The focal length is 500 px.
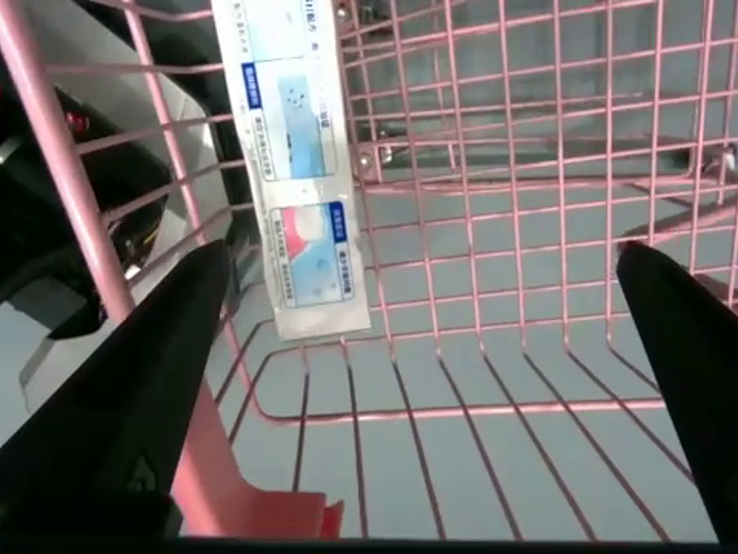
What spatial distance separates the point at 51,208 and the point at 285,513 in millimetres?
645

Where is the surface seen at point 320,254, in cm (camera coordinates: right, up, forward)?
(-2.1, 0.9, 21.0)

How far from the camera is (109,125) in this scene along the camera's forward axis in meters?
0.640

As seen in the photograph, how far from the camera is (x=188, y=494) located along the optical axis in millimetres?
178

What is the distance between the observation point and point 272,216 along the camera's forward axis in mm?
204

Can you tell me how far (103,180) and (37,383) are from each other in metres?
0.356

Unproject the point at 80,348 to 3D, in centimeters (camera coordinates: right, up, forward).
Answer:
(-43.1, -10.7, 76.5)

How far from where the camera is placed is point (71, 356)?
76.9 centimetres

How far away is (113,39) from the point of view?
60.9cm

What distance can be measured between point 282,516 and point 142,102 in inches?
22.99

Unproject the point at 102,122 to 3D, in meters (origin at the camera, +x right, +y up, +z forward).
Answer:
(-0.334, 0.193, 0.639)

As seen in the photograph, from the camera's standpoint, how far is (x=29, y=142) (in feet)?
2.187

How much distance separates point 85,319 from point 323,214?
0.738 meters

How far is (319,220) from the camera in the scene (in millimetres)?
205

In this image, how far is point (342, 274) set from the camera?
214 mm

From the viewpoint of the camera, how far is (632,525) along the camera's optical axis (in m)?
1.156
